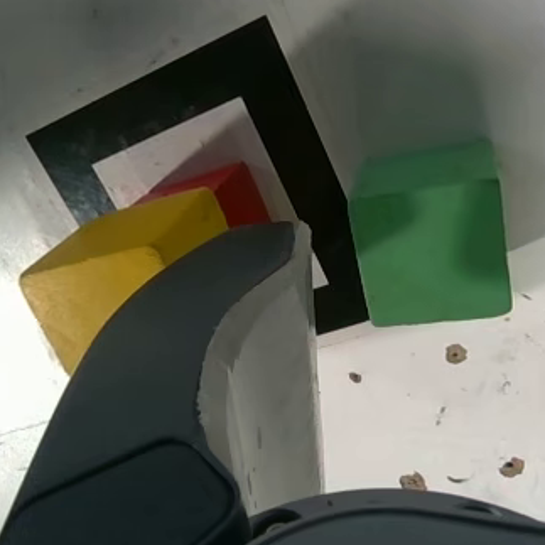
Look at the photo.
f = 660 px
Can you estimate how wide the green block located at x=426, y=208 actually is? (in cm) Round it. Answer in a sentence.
Edge to edge, the green block located at x=426, y=208 spans 4 centimetres.
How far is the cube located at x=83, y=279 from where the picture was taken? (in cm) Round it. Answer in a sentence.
From the lens, the cube located at x=83, y=279 is about 15 centimetres away.
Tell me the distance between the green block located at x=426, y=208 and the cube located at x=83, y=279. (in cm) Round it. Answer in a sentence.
Going straight from the green block located at x=426, y=208 to the cube located at x=83, y=279 covers 9 centimetres.
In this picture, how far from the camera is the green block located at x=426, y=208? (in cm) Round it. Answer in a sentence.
The estimated depth of the green block located at x=426, y=208 from the camera is 17 centimetres.
